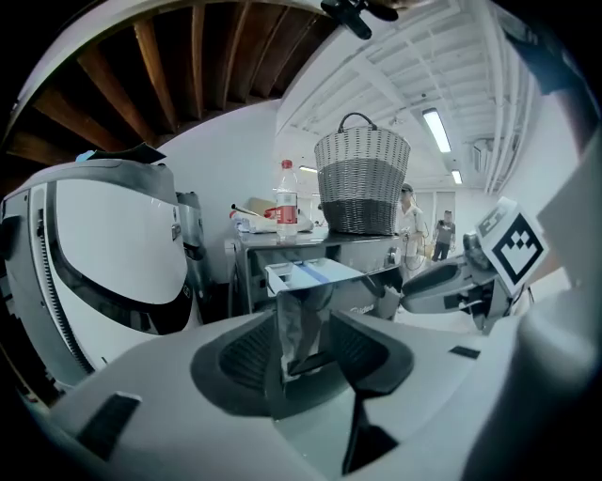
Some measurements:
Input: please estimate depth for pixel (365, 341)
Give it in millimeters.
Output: 67
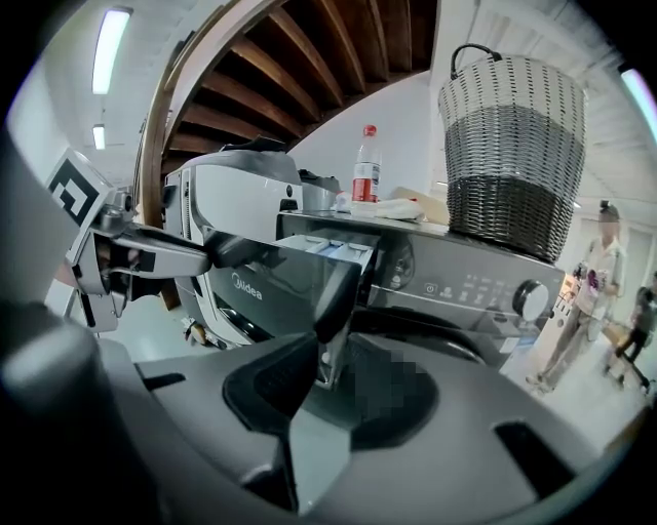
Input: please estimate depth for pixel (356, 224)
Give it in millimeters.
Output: 232
